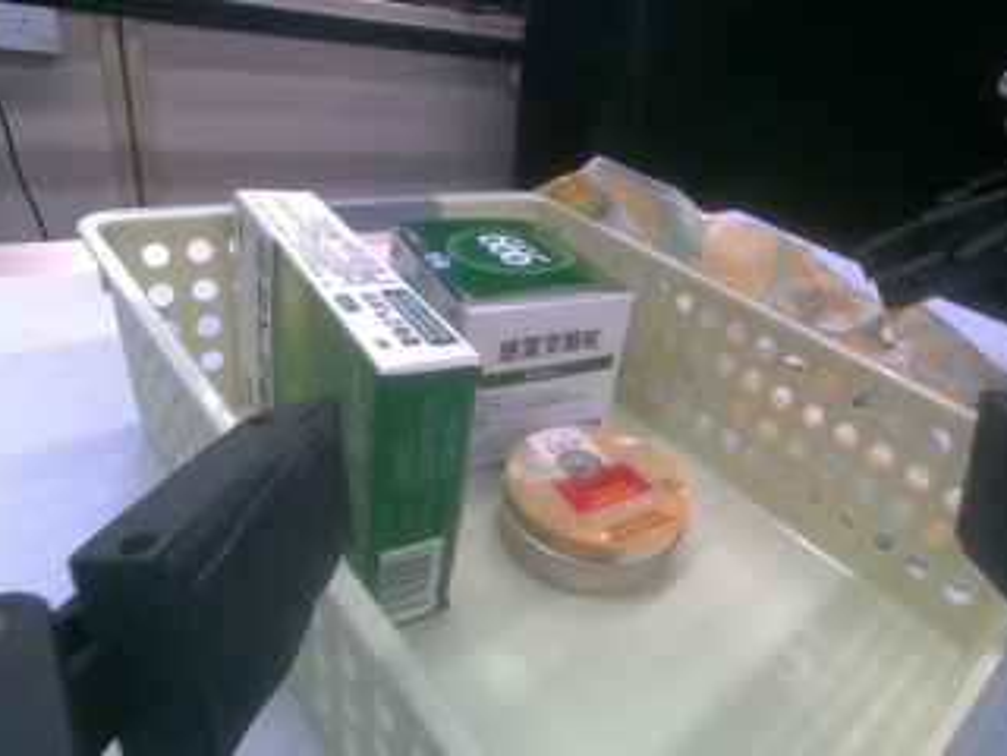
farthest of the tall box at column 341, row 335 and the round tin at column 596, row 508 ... round tin
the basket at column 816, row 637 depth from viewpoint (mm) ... 243
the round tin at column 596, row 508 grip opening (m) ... 0.066
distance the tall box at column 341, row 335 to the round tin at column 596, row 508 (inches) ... 4.3
